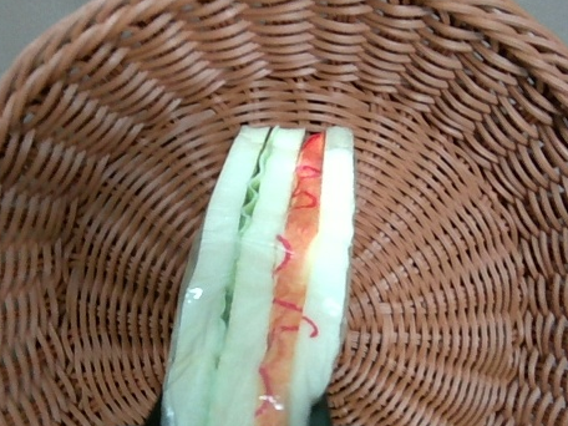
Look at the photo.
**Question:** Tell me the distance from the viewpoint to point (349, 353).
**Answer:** 22.2 centimeters

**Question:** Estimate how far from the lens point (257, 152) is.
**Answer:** 18.8 centimeters

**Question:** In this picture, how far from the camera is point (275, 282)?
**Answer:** 15.4 centimeters

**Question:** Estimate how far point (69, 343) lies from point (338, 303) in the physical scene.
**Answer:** 13.7 centimeters

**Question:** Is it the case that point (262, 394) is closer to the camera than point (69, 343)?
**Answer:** yes

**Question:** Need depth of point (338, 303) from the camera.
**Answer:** 15.3 centimeters

